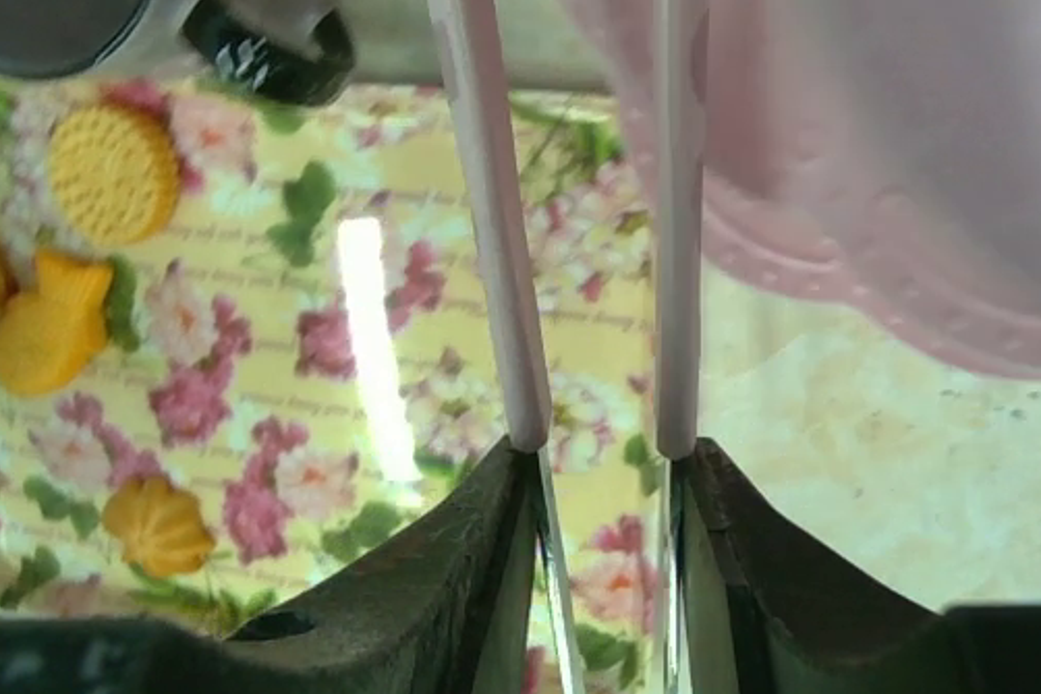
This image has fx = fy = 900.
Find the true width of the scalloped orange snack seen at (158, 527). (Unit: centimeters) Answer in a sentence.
The physical width of the scalloped orange snack seen at (158, 527) comes out to 4.4 cm.
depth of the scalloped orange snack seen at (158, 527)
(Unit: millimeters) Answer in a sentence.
The distance from the camera to the scalloped orange snack seen at (158, 527) is 339 mm.
